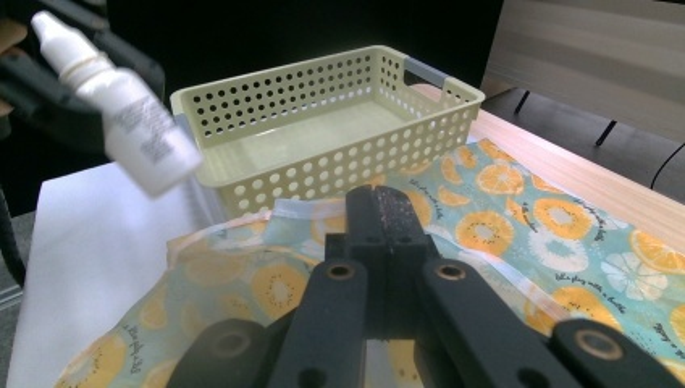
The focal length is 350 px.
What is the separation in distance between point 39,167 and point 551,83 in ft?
5.466

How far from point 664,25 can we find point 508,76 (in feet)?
1.811

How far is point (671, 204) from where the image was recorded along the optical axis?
0.366 m

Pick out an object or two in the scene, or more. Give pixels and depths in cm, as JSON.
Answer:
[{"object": "bottle", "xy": [120, 101], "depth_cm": 14.0}, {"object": "basket", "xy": [323, 122], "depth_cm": 49.7}]

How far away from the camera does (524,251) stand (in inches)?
11.28

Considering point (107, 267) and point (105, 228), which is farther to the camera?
point (105, 228)

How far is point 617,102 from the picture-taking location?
1.228m

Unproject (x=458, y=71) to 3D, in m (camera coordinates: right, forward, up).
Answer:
(0.440, 1.329, 0.461)

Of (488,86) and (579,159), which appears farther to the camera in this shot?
(488,86)

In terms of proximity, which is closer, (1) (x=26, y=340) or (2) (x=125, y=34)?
(1) (x=26, y=340)

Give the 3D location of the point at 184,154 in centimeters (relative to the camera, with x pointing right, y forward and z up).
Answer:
(-6.8, 15.2, 1.7)

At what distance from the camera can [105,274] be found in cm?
31.7

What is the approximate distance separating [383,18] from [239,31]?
0.468 meters

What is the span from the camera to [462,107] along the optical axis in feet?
1.153

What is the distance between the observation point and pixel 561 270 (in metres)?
0.274

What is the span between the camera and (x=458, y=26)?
3.964 ft

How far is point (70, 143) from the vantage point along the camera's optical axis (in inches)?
5.45

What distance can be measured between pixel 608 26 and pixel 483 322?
1.528m
